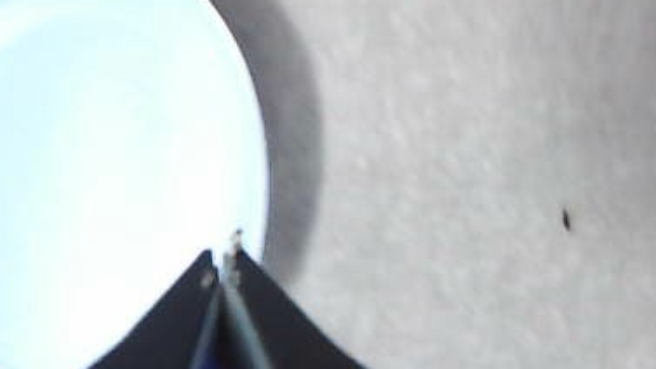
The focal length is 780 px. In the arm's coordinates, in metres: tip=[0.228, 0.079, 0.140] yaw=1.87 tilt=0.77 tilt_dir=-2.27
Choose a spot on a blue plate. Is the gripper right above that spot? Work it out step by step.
Blue plate: pixel (37, 174)
Going straight down, the gripper lands at: (425, 317)
Offset right in the picture ≈ -0.150 m
Offset up in the picture ≈ 0.054 m
Picture right, in the arm's axes = (cos(yaw), sin(yaw)) = (cos(1.87), sin(1.87)) = (-0.295, 0.956)
Picture up, in the arm's axes = (-sin(yaw), cos(yaw)) = (-0.956, -0.295)
Move = offset right × picture right + offset up × picture up = -0.150 × (-0.295, 0.956) + 0.054 × (-0.956, -0.295) = (-0.007, -0.159) m
Goal = tip + move = (0.228, 0.079) + (-0.007, -0.159) = (0.221, -0.080) m
Distance to move = √((-0.007)² + (-0.159)²) = 0.159 m
Lined up (within 0.02 m)? 0.159 ≥ 0.02, so no
